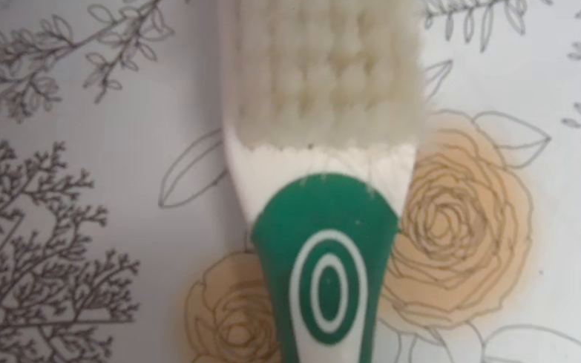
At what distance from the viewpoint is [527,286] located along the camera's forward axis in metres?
0.098

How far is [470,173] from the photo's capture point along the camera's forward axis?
10.0 cm

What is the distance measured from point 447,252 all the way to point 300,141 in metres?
0.039

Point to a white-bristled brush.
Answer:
(327, 3)

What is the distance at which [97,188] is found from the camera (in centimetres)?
10.2

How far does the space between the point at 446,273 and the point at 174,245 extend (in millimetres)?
55

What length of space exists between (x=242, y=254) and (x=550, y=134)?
67mm

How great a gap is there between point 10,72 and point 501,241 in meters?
0.102

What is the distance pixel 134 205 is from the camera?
3.99 inches

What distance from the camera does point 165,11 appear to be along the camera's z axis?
0.339ft

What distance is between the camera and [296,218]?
0.082 m

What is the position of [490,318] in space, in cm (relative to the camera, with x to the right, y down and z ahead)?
(4.1, 2.6, 9.8)

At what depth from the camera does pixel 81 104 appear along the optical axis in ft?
0.337

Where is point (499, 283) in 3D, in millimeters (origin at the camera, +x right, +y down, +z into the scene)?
(43, 20, 98)

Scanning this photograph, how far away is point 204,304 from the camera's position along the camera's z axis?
10.0 cm
